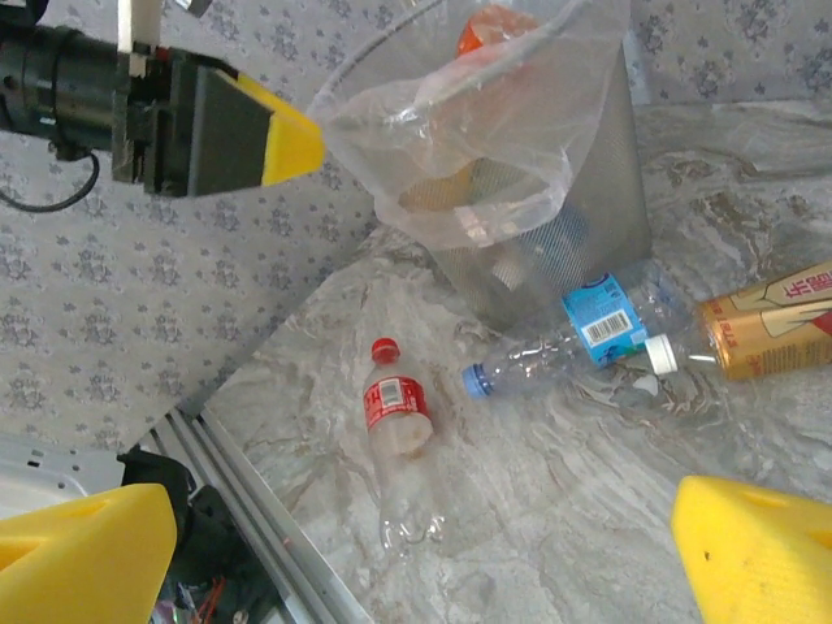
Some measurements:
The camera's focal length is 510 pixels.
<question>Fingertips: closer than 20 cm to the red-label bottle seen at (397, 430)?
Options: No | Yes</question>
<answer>No</answer>
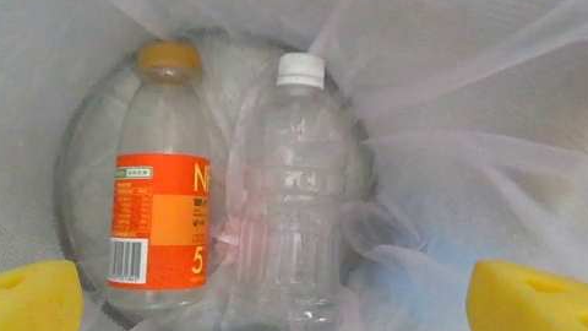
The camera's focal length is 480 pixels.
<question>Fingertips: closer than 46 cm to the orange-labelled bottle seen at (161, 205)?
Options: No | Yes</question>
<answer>Yes</answer>
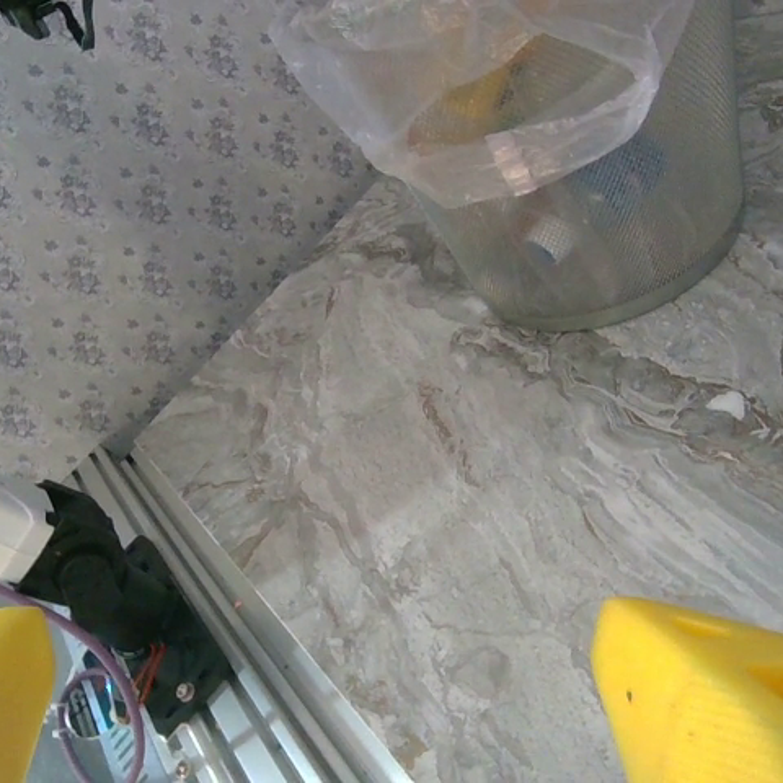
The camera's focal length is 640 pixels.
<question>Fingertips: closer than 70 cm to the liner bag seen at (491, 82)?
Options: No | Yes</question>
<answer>Yes</answer>
